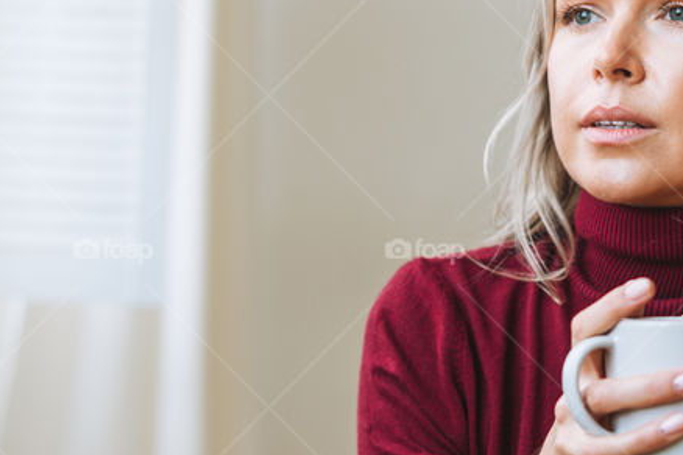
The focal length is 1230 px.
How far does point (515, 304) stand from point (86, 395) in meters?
0.93

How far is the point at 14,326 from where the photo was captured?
1.81 metres

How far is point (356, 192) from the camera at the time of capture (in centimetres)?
194

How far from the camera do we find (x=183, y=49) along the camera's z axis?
5.87 ft

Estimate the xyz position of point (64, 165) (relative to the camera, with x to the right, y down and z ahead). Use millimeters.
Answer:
(-396, -88, 1796)

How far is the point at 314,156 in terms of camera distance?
6.33 feet

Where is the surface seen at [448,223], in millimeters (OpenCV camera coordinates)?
(169, -6, 1949)

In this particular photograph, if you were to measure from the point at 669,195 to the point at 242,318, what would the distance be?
3.04 ft

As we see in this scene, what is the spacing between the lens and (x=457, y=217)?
195 centimetres

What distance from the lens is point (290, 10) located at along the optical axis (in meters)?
1.92

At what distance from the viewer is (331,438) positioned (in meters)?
1.92

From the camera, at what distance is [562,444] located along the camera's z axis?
2.38 feet

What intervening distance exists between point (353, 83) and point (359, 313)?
1.18 ft

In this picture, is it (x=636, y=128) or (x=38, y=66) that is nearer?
(x=636, y=128)

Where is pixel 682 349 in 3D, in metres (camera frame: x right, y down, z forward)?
(0.19, 0.07, 0.68)

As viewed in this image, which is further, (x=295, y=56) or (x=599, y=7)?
(x=295, y=56)

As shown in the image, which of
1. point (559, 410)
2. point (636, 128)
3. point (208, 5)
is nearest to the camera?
point (559, 410)

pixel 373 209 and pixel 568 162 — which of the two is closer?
pixel 568 162

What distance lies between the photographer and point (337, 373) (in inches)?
76.0

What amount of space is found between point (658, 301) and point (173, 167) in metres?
0.94

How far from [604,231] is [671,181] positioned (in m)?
0.07

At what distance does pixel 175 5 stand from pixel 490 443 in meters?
1.02

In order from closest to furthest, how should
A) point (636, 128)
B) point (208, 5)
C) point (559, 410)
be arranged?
point (559, 410) < point (636, 128) < point (208, 5)
